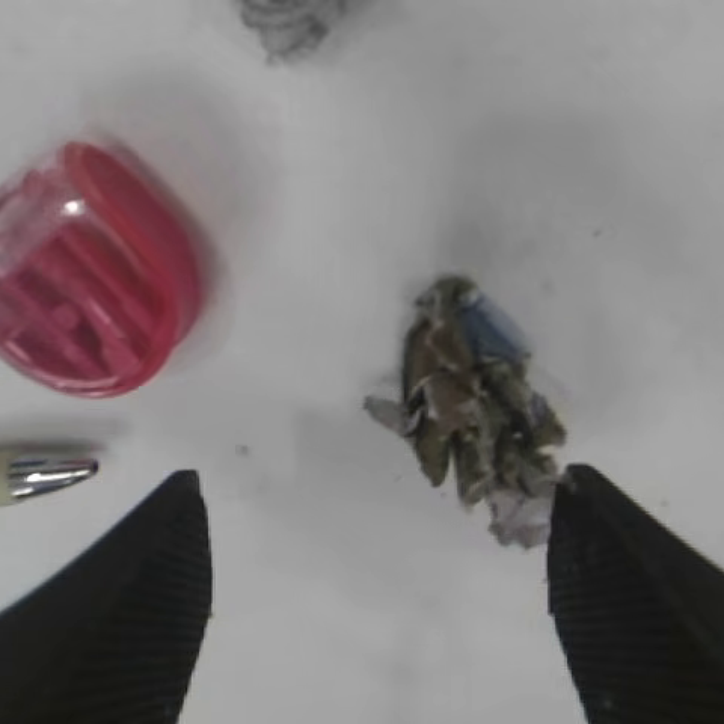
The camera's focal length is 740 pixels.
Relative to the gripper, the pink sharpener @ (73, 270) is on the left.
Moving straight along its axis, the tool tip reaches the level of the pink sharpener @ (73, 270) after 24 mm.
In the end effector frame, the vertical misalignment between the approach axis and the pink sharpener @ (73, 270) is 30 mm up.
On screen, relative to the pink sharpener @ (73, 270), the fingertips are lower.
